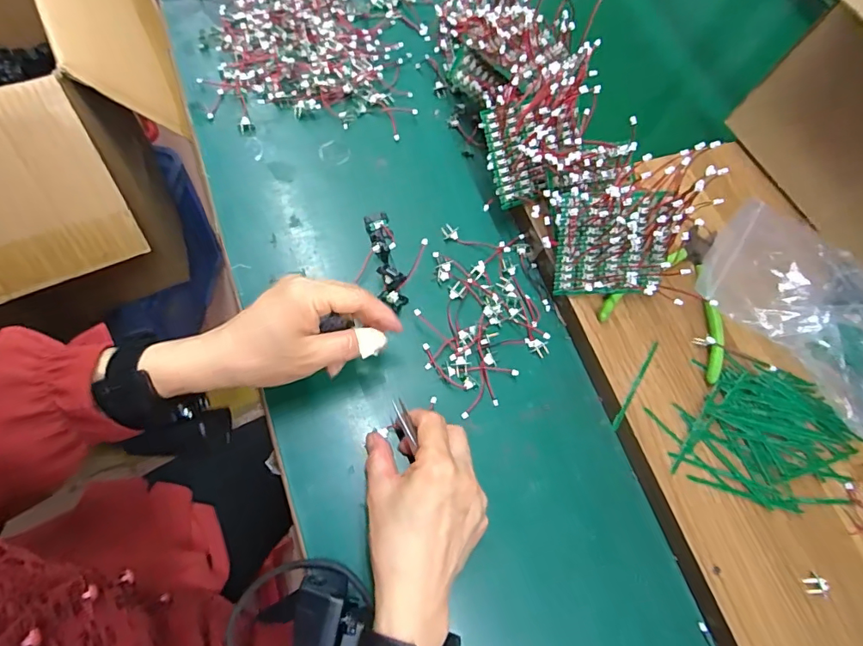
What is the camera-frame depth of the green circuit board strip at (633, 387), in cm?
38.1
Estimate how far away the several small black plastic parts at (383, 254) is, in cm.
41.6
